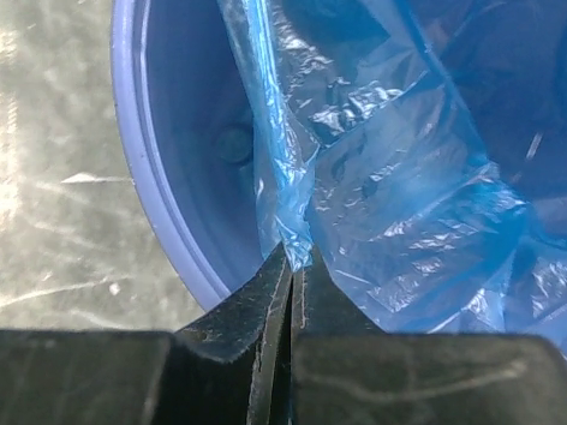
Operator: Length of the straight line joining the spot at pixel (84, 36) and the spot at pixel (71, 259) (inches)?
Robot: 7.1
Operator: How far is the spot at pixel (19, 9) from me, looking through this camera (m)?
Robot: 0.374
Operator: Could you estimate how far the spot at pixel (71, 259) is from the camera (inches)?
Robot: 14.2
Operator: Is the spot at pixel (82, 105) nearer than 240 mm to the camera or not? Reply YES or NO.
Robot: NO.
